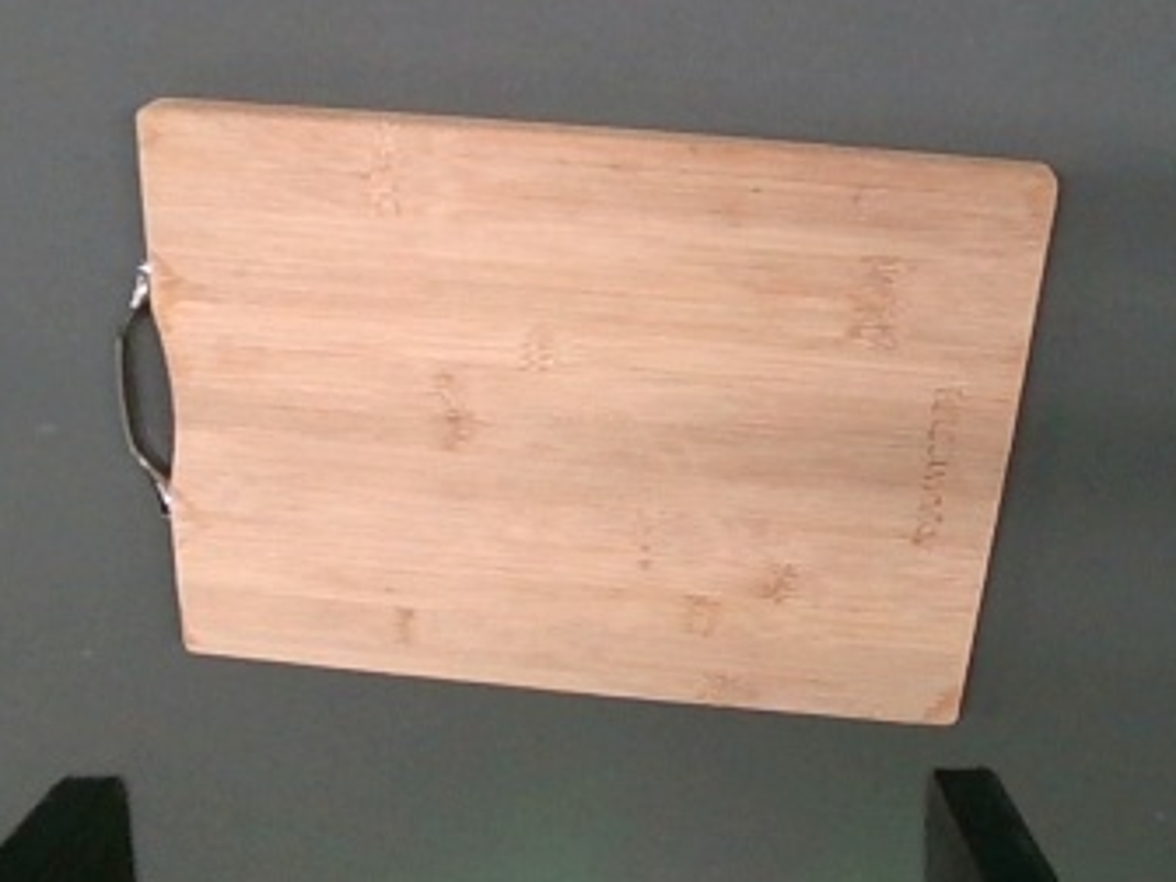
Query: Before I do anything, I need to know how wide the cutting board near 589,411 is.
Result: ~32.6 centimetres.
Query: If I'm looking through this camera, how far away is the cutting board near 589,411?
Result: ~52.1 centimetres.
